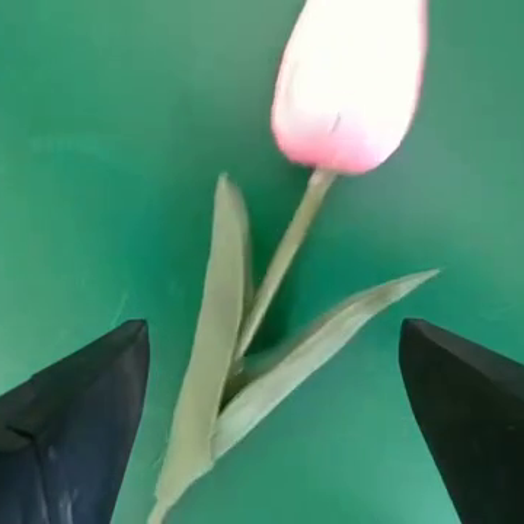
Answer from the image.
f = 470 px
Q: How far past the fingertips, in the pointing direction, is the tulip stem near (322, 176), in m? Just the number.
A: 0.03
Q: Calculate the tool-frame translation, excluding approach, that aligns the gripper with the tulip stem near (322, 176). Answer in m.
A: right by 0.01, up by 0.03
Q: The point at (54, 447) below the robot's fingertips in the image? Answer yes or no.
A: Yes.
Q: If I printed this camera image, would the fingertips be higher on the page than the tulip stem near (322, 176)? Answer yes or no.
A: No.
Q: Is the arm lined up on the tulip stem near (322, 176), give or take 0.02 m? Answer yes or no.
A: No.
